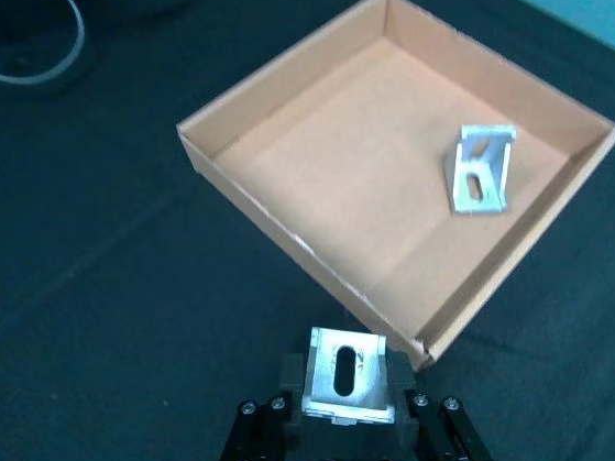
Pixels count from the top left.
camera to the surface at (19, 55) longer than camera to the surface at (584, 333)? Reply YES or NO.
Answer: YES.
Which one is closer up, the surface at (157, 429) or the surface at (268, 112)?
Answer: surface at (157, 429)
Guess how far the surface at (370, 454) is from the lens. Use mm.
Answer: 224
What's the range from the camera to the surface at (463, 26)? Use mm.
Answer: 374
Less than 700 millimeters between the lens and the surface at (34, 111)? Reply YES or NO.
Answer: YES.
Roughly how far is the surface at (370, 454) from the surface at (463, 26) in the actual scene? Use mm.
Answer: 347
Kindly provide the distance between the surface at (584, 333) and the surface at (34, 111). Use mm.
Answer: 408
